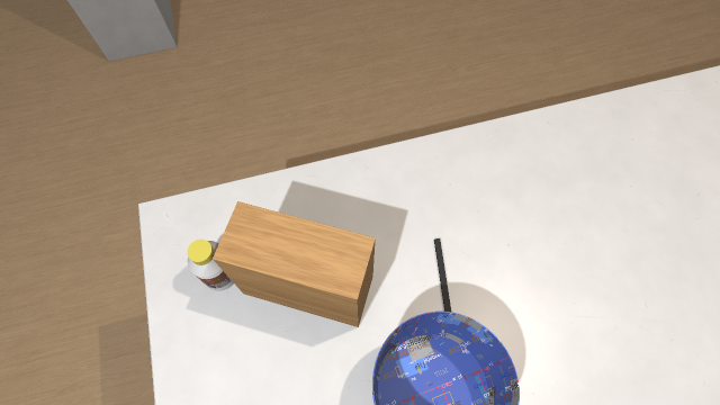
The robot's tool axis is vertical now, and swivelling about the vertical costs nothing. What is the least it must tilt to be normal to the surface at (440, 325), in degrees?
Around 85°.

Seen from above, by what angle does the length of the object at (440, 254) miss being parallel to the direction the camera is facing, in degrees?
Around 4°.

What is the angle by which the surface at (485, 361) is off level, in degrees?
Around 82°.

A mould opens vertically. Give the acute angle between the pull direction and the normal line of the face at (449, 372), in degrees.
Around 0°.

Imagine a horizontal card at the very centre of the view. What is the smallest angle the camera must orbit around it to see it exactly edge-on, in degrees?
Around 65°.

